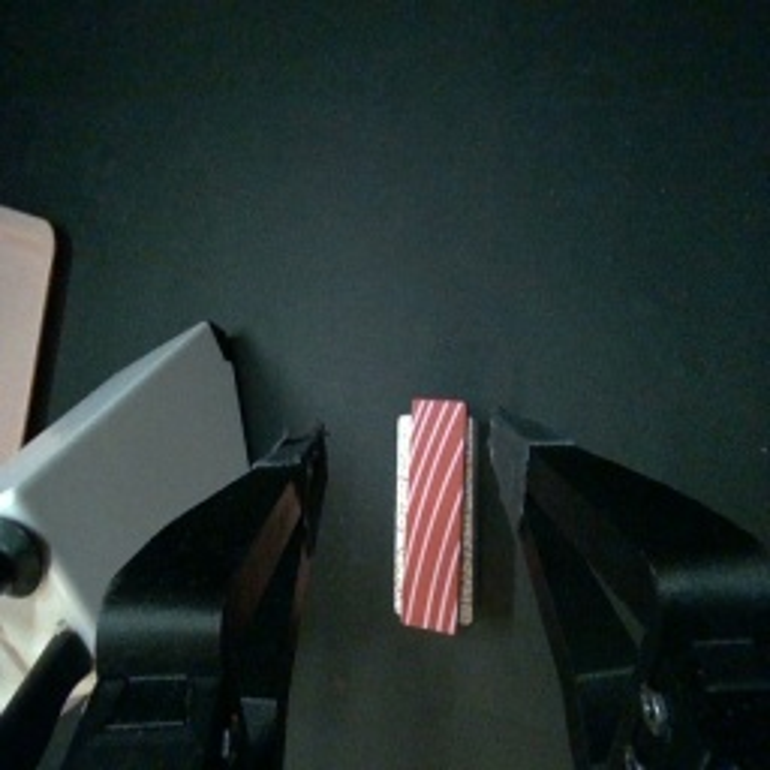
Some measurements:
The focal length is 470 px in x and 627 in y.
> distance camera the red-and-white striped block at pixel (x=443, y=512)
188 millimetres.
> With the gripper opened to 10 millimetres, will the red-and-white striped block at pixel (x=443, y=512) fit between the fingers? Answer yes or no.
No.
